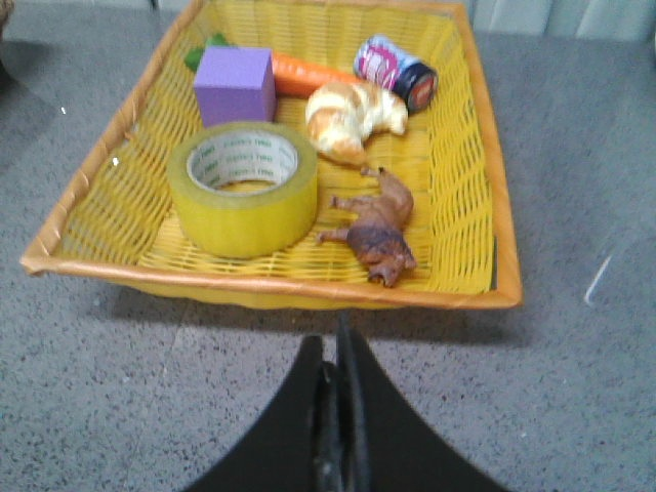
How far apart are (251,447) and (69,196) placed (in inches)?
11.97

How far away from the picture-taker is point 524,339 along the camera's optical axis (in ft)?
1.117

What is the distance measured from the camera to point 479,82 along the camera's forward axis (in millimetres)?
437

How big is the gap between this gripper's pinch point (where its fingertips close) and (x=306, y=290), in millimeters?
170

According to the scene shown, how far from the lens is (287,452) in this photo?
0.229 ft

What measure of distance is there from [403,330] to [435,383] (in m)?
0.041

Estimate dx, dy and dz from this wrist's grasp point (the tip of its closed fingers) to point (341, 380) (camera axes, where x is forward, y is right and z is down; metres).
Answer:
(-0.022, 0.000, -0.005)

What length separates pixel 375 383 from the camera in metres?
0.089

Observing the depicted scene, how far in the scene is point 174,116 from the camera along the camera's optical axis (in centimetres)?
45.3

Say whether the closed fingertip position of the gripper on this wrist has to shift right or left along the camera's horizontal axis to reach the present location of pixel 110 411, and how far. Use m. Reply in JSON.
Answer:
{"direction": "left", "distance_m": 0.129}

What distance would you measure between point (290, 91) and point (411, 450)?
0.472 m

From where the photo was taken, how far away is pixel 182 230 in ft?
1.249

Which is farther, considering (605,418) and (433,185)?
(433,185)

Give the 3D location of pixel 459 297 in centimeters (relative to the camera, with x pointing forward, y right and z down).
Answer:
(28.9, 7.7, 3.6)

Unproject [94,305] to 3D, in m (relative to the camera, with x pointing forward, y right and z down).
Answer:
(0.350, -0.158, 0.050)

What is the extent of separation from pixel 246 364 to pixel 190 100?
26.8cm

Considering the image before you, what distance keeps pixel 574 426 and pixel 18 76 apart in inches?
24.28

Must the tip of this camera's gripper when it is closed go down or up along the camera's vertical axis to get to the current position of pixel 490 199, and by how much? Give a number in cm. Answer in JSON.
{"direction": "up", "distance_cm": 5.5}

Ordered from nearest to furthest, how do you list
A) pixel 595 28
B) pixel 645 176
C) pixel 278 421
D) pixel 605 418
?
pixel 278 421
pixel 605 418
pixel 645 176
pixel 595 28

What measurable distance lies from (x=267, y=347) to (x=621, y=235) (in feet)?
0.980

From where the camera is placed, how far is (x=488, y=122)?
0.395 m

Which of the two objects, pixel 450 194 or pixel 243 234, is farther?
pixel 450 194

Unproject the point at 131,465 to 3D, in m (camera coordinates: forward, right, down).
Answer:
(0.278, -0.105, 0.127)

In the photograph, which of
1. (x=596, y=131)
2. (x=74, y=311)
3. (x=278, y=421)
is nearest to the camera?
(x=278, y=421)

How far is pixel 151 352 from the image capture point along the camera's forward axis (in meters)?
0.327

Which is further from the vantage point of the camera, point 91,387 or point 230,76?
point 230,76

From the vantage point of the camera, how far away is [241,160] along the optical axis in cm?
42.0
